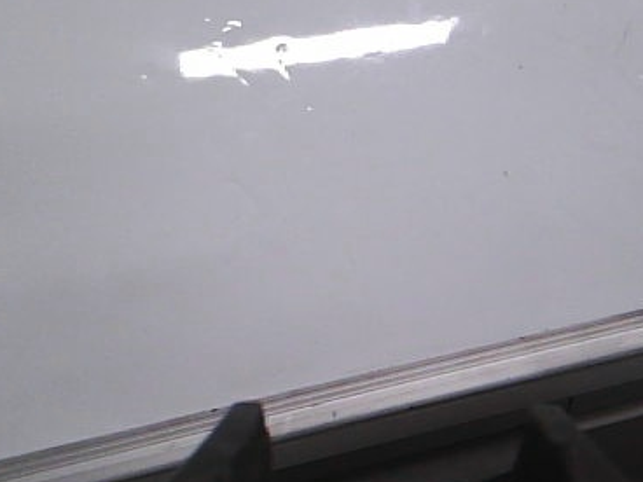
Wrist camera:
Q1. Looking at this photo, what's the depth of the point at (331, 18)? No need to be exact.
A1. 0.34 metres.

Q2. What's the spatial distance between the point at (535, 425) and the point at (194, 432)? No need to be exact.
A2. 0.27 metres.

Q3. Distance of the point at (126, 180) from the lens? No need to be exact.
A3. 0.34 metres.

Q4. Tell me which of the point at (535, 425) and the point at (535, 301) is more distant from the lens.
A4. The point at (535, 301).

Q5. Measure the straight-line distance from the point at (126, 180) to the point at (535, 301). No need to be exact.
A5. 0.18 metres.

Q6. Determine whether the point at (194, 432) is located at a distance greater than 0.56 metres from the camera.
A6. No.

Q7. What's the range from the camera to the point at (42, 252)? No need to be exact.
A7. 0.34 metres.

